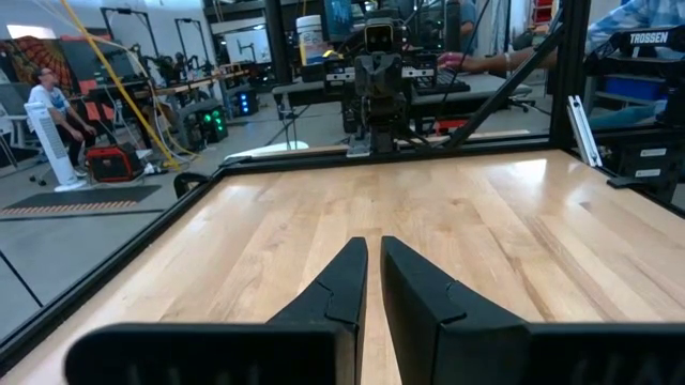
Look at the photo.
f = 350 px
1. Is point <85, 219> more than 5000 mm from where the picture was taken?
No.
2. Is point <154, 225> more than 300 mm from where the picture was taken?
Yes.
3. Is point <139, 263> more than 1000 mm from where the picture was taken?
No.
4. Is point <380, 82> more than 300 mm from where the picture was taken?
Yes.
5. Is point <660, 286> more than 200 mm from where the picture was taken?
Yes.
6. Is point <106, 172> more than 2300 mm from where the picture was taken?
Yes.
